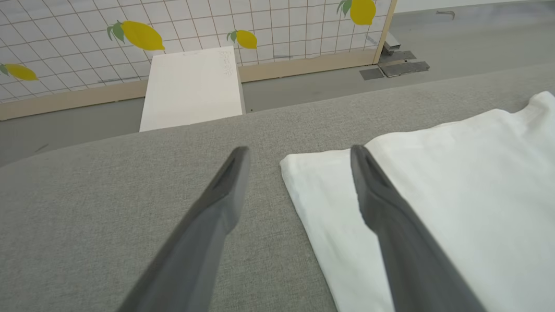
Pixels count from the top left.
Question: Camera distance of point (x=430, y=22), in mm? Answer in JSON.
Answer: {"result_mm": 946}

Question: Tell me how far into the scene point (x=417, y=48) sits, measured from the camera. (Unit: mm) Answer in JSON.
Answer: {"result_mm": 869}

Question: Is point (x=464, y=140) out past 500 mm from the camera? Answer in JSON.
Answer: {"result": false}

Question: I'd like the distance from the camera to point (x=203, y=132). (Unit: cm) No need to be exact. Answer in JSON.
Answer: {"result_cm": 27}

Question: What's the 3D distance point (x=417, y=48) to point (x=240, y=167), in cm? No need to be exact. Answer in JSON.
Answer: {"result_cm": 101}

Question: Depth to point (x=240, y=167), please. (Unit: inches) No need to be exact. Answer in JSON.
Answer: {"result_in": 4}

